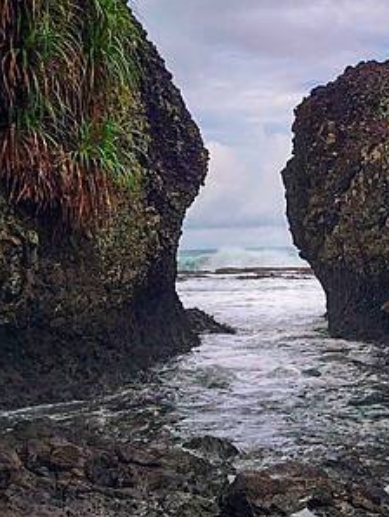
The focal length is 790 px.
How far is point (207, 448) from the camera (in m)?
5.594
